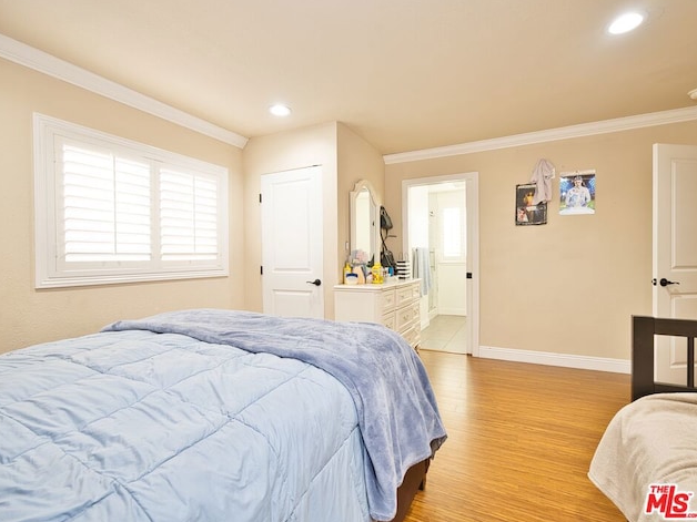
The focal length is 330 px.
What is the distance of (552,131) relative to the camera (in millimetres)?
3521

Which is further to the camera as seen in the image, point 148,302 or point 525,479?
point 148,302

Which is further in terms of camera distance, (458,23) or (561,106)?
(561,106)

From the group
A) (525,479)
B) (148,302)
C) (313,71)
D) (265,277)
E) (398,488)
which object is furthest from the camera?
(265,277)

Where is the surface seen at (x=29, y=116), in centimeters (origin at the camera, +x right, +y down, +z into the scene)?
(-203, -92, 212)

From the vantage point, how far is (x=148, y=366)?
1.14 metres

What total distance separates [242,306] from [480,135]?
10.7ft

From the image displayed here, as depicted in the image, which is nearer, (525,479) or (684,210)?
(525,479)

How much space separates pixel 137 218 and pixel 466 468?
2959 millimetres

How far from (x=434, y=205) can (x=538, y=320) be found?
11.1 ft

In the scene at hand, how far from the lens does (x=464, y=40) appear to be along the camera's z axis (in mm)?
2022

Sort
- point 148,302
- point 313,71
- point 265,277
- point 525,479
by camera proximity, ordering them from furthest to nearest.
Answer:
point 265,277
point 148,302
point 313,71
point 525,479

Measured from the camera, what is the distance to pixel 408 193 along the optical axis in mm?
4335

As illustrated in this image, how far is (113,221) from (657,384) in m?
3.37

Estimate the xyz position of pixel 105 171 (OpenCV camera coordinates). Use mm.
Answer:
(-1835, -681, 2517)

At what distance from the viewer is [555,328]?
3582 millimetres

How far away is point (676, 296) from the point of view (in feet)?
8.79

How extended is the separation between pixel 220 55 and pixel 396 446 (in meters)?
2.46

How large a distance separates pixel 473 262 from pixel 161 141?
3465mm

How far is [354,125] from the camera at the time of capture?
3.34 m

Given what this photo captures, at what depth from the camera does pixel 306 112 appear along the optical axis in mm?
3018

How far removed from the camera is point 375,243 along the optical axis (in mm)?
4018

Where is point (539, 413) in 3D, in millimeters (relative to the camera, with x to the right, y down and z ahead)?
(1431, 1144, 2478)
